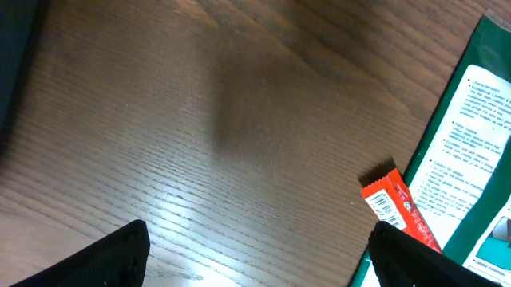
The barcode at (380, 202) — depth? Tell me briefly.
7.6 inches from the camera.

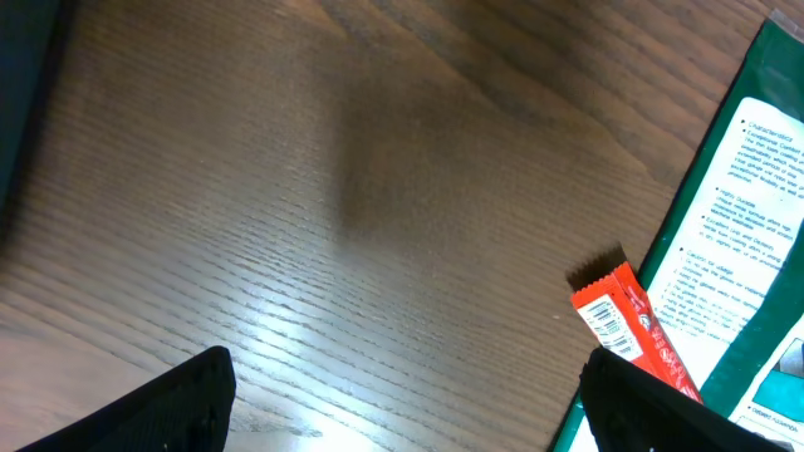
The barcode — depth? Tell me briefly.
7.5 inches from the camera.

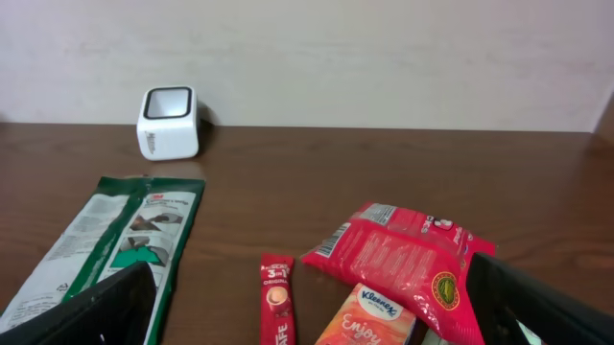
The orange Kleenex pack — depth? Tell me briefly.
9.1 inches from the camera.

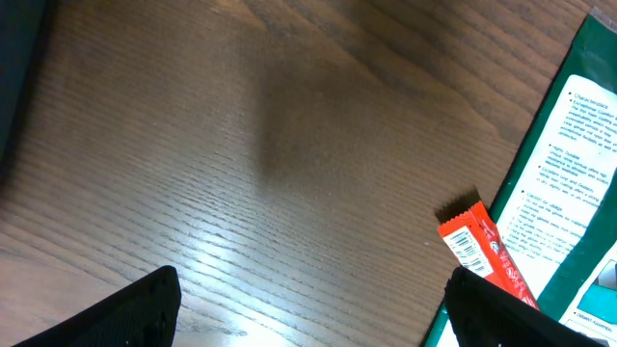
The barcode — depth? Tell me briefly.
7.5 inches from the camera.

